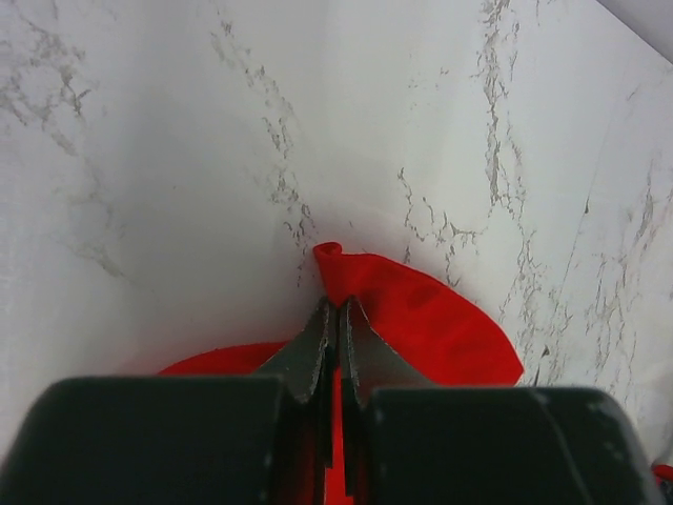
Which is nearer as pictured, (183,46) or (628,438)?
(628,438)

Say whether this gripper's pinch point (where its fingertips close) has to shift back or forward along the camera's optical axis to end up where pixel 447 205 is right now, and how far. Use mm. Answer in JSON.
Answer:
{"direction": "forward", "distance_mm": 22}

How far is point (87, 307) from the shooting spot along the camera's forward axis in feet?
0.37

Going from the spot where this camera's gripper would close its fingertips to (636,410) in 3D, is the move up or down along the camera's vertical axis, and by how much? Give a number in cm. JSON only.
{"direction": "down", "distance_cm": 10.8}

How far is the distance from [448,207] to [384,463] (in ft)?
0.49

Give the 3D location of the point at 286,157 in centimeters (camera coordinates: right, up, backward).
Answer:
(-1.8, 3.1, -13.1)

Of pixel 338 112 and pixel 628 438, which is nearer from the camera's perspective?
pixel 628 438

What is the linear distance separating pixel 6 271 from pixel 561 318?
0.25 meters

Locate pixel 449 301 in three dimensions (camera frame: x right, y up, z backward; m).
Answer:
(0.045, -0.020, -0.172)

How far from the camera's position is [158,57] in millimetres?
107

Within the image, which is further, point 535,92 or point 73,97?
point 535,92

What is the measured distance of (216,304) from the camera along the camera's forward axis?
0.13 m

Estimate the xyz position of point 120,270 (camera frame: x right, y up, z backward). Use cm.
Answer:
(-6.2, -0.5, -11.5)

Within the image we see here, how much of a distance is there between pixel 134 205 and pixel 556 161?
0.19 meters

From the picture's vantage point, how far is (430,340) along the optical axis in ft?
0.57

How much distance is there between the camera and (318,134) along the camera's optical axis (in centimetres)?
13.5

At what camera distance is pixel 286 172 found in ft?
0.43

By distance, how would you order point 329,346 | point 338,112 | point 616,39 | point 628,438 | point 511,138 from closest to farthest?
point 628,438
point 329,346
point 338,112
point 511,138
point 616,39

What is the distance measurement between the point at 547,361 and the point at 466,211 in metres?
0.12

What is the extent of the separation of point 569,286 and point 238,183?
19.8cm

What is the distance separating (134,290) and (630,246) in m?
0.28

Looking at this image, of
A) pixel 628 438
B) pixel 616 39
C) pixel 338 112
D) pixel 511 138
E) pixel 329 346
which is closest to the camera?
pixel 628 438

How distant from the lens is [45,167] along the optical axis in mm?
101

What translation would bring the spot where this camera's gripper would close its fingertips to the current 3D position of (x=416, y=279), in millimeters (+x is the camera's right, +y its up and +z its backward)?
(31, 9, -12)

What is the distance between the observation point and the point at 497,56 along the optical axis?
16.5cm

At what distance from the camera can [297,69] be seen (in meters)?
0.13

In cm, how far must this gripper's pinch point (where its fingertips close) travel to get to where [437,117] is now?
8.1
